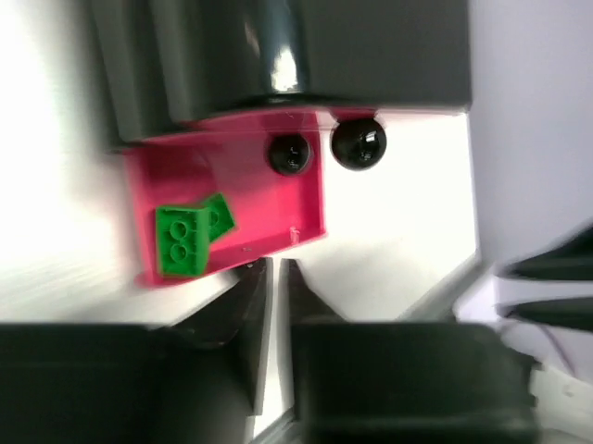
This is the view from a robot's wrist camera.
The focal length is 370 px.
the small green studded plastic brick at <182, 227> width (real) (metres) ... 0.035
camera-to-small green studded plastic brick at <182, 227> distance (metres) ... 0.254
